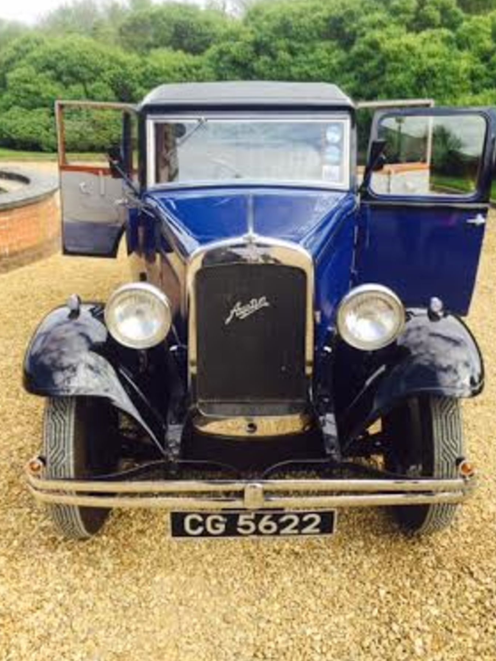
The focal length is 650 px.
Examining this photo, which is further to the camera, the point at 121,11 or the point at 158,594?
the point at 121,11

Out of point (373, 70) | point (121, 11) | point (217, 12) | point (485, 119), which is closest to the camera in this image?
point (485, 119)

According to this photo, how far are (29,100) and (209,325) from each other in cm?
1951

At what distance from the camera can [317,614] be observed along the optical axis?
8.86ft

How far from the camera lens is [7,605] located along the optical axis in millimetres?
2710

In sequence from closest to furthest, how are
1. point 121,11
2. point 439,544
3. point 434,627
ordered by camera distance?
point 434,627 → point 439,544 → point 121,11

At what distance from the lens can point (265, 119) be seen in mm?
3804

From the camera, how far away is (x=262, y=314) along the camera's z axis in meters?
2.73

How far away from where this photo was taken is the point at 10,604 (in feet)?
8.91

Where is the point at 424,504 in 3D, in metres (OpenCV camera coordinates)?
(0.76, 0.75, 2.84)

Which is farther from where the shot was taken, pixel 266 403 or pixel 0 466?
pixel 0 466

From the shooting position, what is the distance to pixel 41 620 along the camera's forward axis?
2.64 m

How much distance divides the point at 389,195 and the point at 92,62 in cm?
1898

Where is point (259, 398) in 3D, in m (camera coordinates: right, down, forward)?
(0.05, 0.30, 2.83)

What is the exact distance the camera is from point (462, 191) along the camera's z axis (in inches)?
168

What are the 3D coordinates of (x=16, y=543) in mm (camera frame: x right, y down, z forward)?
(-1098, 1013, 3089)

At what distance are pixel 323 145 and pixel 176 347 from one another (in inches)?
61.2

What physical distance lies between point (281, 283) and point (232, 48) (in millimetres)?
18553

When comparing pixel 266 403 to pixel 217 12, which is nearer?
pixel 266 403

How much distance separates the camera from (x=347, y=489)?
8.35 feet

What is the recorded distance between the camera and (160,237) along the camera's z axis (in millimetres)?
3399

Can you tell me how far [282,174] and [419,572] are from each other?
2.19 m

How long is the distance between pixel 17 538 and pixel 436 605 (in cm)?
194
